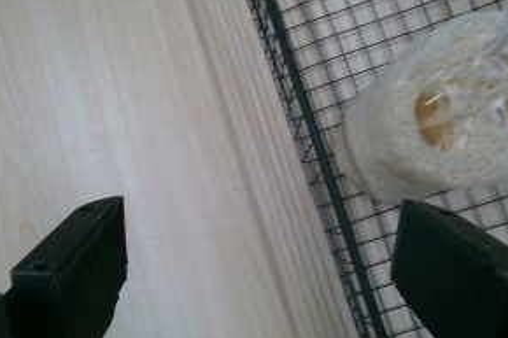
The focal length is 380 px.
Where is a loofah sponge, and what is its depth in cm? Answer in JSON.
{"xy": [459, 104], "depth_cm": 13.6}
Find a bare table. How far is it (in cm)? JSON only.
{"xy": [70, 112], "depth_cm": 23.9}
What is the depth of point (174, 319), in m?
0.220
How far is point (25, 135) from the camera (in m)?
0.241
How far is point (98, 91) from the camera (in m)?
0.238
